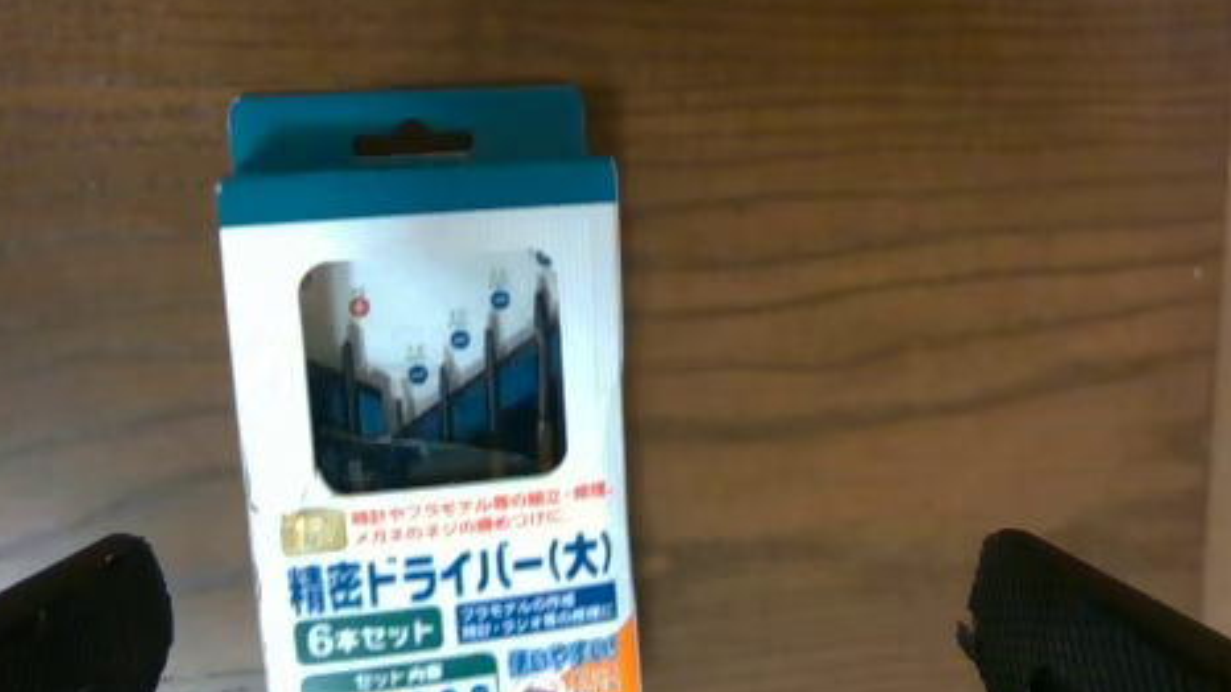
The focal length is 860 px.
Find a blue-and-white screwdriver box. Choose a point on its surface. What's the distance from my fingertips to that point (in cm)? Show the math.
Where the fingertips would meet: pixel (550, 604), depth ≈ 9.5 cm
Blue-and-white screwdriver box: pixel (416, 202), depth ≈ 16.2 cm
Ahead = object depth - fingertip depth = 16.2 - 9.5 = 6.7 cm
Right of the fingertips ≈ -2.5 cm
Down from the fingertips ≈ -5.1 cm
Straight-line distance = sqrt(ahead^2 + right^2 + down^2) = sqrt(6.7^2 + (-2.5)^2 + (-5.1)^2) = 8.8 cm
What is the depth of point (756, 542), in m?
0.205
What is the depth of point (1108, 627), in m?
0.073
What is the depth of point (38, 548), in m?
0.175
